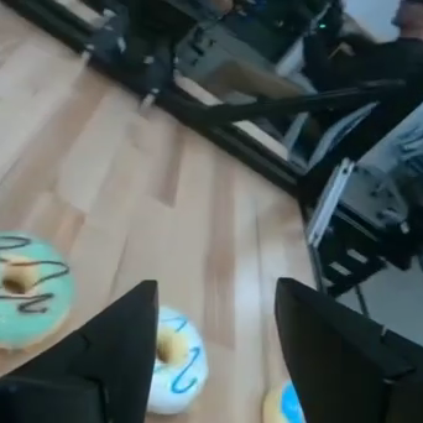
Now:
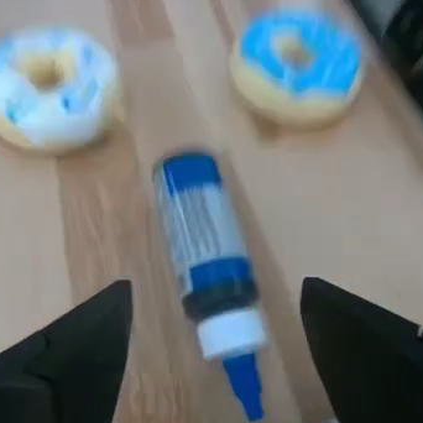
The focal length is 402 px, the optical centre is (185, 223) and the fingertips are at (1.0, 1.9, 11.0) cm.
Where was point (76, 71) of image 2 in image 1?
[185, 359]
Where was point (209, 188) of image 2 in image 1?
out of view
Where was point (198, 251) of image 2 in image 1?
out of view
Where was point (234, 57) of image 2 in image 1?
[272, 403]
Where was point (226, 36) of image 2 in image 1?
[265, 378]
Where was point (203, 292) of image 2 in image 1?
out of view
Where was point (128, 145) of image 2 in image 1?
out of view
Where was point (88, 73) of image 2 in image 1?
[192, 367]
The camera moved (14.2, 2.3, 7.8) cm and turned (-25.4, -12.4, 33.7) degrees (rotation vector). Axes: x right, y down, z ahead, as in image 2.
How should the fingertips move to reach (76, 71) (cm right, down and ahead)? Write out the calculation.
In image 1: (185, 359)
Lens distortion: small
Without the rotation = (185, 359) rotated by (25.4, 12.4, -33.7) degrees = (292, 138)
Parallax in x = 292 - 76 = 216 px
Pixels from centre = 292 - 185 = 107 px
Depth = (focal length * move right - pixels from centre * move ahead) / parallax = (402 * 14.2 - 107 * 7.8) / 216 = (5708.4 - 834.6) / 216 = 4873.8 / 216 = 22.6 cm
Right of the camera ≈ -6.2 cm
Down from the camera ≈ -8.7 cm
Offset = (right, down, depth) - fingertips = (-6.2, -8.7, 22.6) - (1.0, 1.9, 11.0) = (-7.2, -10.6, 11.6) cm
Between the fingers? no
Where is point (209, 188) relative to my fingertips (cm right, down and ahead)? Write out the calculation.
In image 1: out of view, so can't triangulate
Depth by eye ≈ 18.7 cm
Right of the camera = (x - centre x) * depth / focal length = (209 - 185) * 18.7 / 402 = 1.1 cm
Down from the camera = (y - centre y) * depth / focal length = (188 - 223) * 18.7 / 402 = -1.6 cm
Offset = (right, down, depth) - fingertips = (1.1, -1.6, 18.7) - (1.0, 1.9, 11.0) = (0.1, -3.5, 7.7) cm
Between the fingers? no
